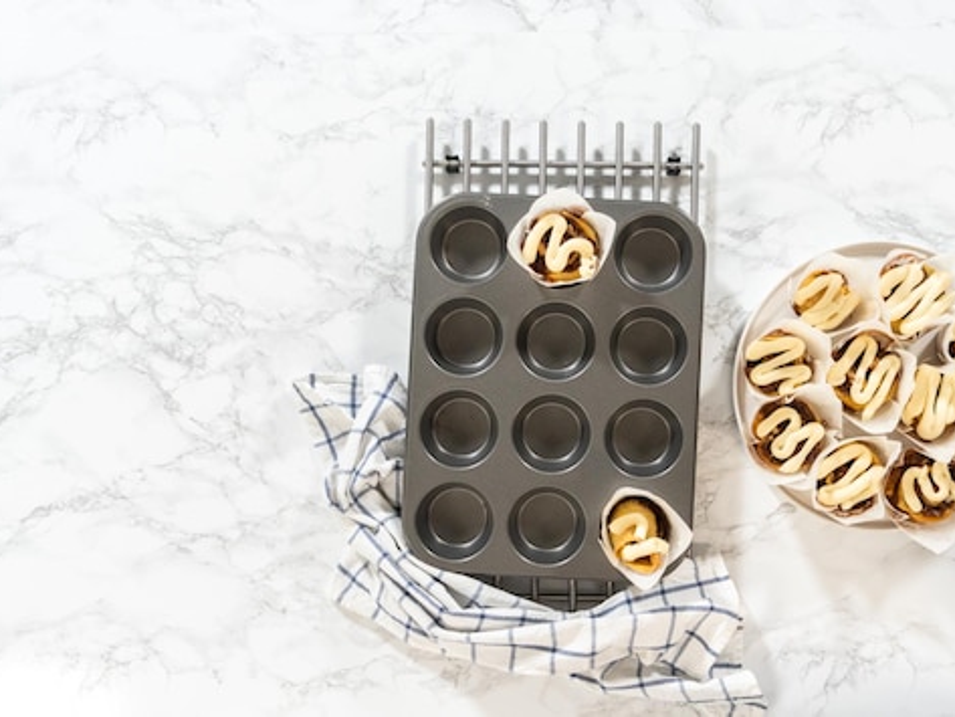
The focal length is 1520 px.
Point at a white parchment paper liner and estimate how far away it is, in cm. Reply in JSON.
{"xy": [556, 207], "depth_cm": 134.2}
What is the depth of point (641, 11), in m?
1.485
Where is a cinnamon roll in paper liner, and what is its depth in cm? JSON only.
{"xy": [929, 497], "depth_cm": 137.3}
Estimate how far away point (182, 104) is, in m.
1.483
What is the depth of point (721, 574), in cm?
143.8
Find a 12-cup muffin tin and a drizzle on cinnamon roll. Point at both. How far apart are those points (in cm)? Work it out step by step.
12-cup muffin tin: at (548, 388), depth: about 136.3 cm
Drizzle on cinnamon roll: at (865, 372), depth: about 137.1 cm
Gap in the image plane: about 28.6 cm
Depth gap = 137.1 - 136.3 = 0.8 cm
Distance = sqrt(gap in the image plane^2 + depth gap^2) = sqrt(28.6^2 + 0.8^2) = 28.6 cm
